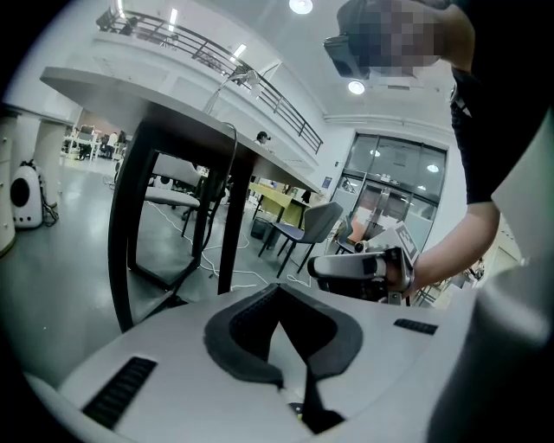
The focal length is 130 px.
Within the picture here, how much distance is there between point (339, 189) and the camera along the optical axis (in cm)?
442.1

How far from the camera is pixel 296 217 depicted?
82.44 inches

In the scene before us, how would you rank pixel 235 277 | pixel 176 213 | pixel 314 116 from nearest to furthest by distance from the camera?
pixel 235 277 < pixel 176 213 < pixel 314 116

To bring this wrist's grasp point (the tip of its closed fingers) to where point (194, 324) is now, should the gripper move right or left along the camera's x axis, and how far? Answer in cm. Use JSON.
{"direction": "left", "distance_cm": 4.8}

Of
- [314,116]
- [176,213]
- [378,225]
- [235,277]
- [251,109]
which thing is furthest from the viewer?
[314,116]

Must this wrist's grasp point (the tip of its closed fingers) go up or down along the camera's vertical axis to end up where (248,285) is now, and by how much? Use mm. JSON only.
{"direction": "down", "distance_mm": 444}

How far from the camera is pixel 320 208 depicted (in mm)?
938

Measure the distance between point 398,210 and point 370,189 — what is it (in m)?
1.151

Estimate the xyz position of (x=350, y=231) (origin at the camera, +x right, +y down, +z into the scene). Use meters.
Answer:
(1.054, 0.171, 1.731)

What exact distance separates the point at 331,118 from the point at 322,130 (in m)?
0.620

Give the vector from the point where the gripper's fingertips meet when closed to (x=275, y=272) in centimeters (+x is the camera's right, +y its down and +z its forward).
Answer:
(-2.0, 47.2, 111.5)

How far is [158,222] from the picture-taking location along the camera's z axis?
1120mm

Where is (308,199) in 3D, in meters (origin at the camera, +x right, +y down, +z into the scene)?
(1.216, -0.778, 4.899)

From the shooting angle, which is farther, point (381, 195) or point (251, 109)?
point (381, 195)

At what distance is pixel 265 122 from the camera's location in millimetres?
3067

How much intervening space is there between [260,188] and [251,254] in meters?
0.989

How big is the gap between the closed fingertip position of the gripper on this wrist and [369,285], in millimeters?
140

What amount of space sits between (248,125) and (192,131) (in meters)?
4.153

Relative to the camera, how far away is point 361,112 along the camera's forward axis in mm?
3433

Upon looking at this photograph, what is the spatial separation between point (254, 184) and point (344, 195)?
3.585 meters

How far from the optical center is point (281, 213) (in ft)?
5.453

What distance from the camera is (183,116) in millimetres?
124

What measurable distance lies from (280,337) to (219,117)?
4941 millimetres

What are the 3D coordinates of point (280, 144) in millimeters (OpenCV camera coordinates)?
(129, -2493, 3937)

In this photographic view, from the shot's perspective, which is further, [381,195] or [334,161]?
[334,161]

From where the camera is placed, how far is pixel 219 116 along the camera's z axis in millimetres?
3111
